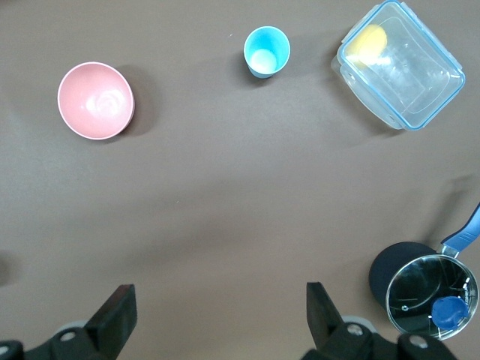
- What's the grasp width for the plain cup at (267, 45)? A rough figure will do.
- The true width of the plain cup at (267, 45) is 8 centimeters.
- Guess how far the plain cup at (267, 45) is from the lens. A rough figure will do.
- The distance from the camera to the plain cup at (267, 45) is 53 centimeters.
